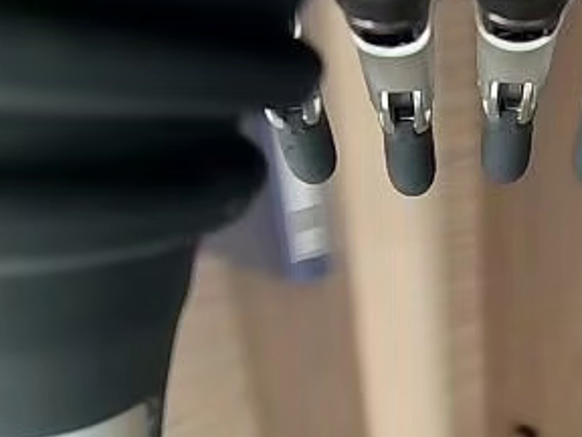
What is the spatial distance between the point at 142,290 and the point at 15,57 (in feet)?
0.07

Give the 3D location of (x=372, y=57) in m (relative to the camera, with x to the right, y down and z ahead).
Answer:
(0.019, -0.036, 0.151)

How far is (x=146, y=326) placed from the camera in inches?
2.50

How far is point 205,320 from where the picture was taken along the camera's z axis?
74.0cm

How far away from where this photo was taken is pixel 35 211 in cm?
5.2

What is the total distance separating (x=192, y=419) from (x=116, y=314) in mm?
727

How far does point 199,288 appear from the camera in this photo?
73.1 centimetres

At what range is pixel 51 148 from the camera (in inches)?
2.04

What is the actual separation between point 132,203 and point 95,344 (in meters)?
0.01

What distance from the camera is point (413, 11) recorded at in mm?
129

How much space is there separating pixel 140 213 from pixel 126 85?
10 mm

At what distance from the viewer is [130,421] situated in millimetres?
66

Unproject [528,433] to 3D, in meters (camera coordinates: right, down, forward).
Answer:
(0.365, 0.329, 0.909)

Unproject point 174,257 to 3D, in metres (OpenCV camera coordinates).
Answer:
(-0.011, 0.004, 0.063)

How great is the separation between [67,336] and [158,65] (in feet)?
0.08

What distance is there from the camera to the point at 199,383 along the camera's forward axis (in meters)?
0.74

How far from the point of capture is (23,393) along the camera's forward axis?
57mm
